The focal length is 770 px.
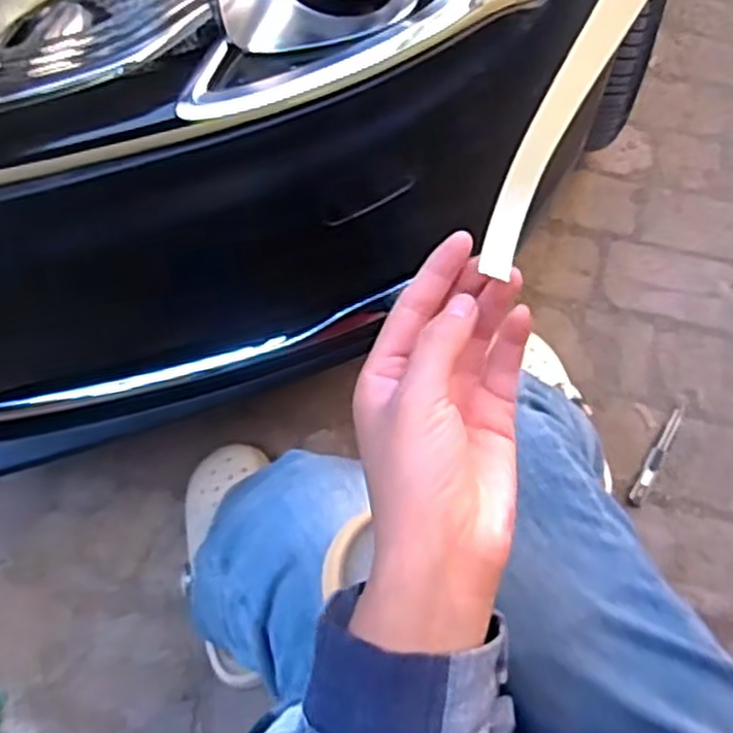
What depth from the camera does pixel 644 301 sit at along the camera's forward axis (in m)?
1.036

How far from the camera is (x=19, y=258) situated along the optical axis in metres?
0.537

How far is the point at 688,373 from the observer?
0.978 m

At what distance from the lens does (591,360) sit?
1.002 metres

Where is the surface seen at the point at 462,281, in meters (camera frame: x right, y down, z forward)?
(0.047, -0.041, 0.368)

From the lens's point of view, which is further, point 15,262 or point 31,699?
point 31,699

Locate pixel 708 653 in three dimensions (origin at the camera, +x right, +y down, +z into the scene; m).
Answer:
(0.225, 0.186, 0.498)

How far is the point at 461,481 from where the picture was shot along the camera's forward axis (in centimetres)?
31.6

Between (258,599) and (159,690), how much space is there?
0.499 m

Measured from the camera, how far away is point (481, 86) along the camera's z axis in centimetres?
50.3

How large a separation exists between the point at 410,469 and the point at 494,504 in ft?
0.140

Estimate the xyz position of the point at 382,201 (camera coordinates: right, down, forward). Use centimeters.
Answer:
(1.3, -12.0, 54.8)

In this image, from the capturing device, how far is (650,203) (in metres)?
1.072

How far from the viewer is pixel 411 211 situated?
0.554m

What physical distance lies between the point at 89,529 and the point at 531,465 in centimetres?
66.9

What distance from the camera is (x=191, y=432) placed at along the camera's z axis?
1015mm

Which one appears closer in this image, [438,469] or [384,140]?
[438,469]

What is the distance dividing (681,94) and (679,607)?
0.940 meters

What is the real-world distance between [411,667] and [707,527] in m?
0.713

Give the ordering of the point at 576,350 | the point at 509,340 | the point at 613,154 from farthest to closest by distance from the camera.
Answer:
the point at 613,154 → the point at 576,350 → the point at 509,340

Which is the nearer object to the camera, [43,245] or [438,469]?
[438,469]

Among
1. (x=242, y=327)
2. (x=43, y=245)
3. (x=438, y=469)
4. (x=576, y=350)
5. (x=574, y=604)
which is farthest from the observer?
(x=576, y=350)

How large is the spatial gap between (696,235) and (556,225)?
0.209m
